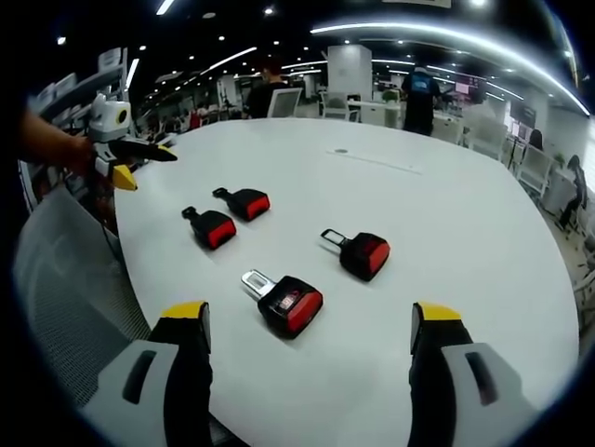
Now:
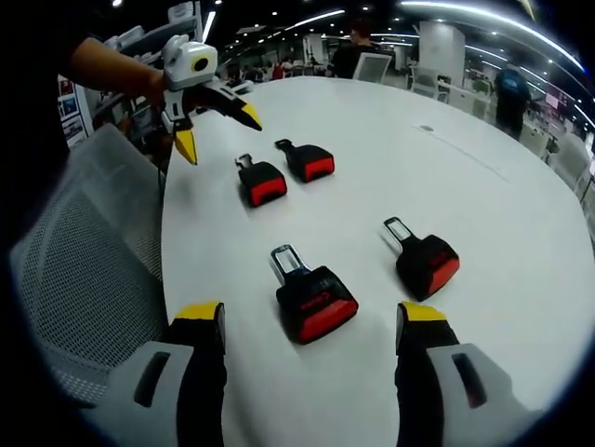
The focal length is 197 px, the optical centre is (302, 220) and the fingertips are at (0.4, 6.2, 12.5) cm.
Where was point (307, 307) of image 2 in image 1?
[285, 304]
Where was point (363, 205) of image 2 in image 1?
[300, 227]
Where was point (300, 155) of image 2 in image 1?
[239, 199]
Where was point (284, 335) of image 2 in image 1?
[273, 335]
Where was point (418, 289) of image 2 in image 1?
[363, 273]
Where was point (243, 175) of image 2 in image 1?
[195, 224]
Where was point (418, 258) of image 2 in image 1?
[354, 251]
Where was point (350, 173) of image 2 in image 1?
[285, 206]
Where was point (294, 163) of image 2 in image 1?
[235, 207]
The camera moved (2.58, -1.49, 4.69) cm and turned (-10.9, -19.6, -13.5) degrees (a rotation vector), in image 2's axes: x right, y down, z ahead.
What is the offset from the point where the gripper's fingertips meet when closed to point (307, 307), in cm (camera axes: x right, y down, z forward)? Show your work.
Same point in image 1: (285, 304)
Lens distortion: small
With the camera's turn undone = (285, 304) rotated by (10.9, 19.6, 13.5) degrees = (338, 265)
Shift in y = 265 - 307 = -42 px
Pixels from centre = 265 - 220 = 45 px
Depth = (focal length * move down - pixels from centre * move ahead) / shift = (197 * (-1.49) - 45 * 4.69) / (-42) = (-293.53 - 211.05) / (-42) = -504.58 / (-42) = 12.0 cm
Right of the camera: about 0.3 cm
Down from the camera: about 5.6 cm
From the fingertips = (right, down, depth) - fingertips = (0.3, 5.6, 12.0) - (0.4, 6.2, 12.5) = (-0.1, -0.6, -0.5) cm
Between the fingers? yes
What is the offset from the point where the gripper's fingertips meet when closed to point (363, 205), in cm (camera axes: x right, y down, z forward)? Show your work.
Same point in image 1: (300, 227)
Lens distortion: too large to triangulate
Depth by eye: about 22.4 cm
Right of the camera: about 7.1 cm
Down from the camera: about -1.8 cm
From the fingertips = (right, down, depth) - fingertips = (7.1, -1.8, 22.4) - (0.4, 6.2, 12.5) = (6.7, -8.0, 9.9) cm
Between the fingers? no
